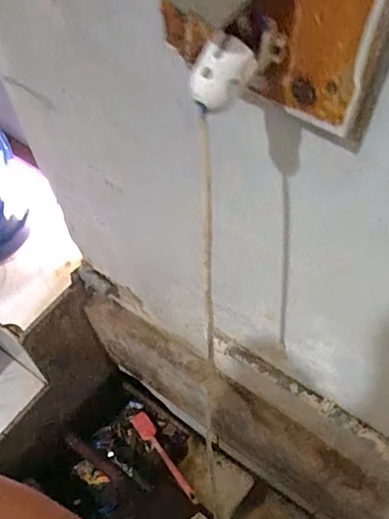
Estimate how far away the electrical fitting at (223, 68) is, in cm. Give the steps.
Opposite edges: (244, 43), (195, 102)
Real span ≈ 5.0 cm
Span in pixels = √((244 - 195)² + (102 - 43)²) = 77 px
Focal length ≈ 490 px
Distance = focal length × real span / span in pixels = 490 × 5.0 / 77 = 31.8 cm
